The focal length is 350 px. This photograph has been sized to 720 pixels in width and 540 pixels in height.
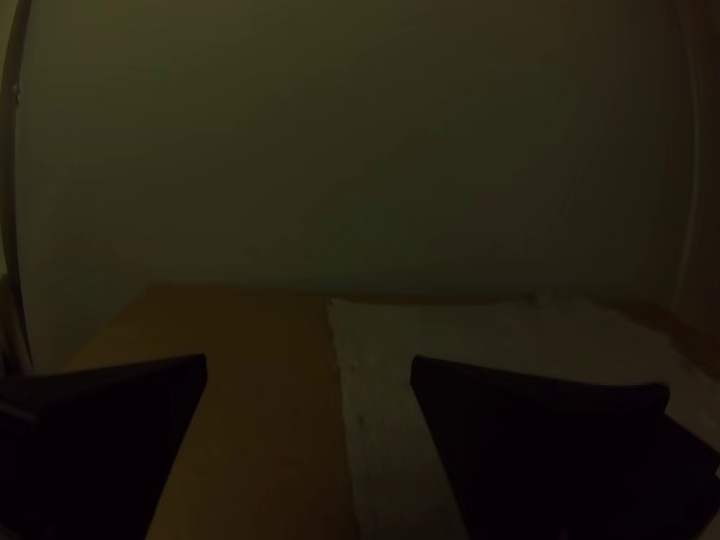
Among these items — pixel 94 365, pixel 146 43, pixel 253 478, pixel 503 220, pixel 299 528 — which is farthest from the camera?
pixel 503 220

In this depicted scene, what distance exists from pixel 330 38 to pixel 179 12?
262mm

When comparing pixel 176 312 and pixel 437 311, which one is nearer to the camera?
pixel 176 312

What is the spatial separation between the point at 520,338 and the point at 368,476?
33.4cm

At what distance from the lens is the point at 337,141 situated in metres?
0.52

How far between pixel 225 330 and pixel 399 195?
346 millimetres

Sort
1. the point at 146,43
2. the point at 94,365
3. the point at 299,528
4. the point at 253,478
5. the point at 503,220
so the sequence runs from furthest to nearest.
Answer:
the point at 503,220 → the point at 146,43 → the point at 94,365 → the point at 253,478 → the point at 299,528

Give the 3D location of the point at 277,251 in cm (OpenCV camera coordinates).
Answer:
(-13.5, -3.0, 55.9)

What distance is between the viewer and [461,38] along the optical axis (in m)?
0.50

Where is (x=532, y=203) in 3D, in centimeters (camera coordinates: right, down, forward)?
(34.2, -12.9, 61.6)

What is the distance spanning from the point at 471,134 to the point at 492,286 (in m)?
0.29

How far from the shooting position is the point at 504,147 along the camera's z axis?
22.57 inches

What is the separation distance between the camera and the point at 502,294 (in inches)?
25.99

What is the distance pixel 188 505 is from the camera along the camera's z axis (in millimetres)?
165

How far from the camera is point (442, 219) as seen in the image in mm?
593

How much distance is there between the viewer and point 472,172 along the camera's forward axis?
576mm

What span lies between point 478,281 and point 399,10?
20.16 inches

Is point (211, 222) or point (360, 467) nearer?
point (360, 467)

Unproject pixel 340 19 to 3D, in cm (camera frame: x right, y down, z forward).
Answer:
(-1.6, -40.9, 46.0)

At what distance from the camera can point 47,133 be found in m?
0.41

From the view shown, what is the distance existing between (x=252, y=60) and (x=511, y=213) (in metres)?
0.53

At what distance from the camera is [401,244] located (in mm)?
593

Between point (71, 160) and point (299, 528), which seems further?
point (71, 160)
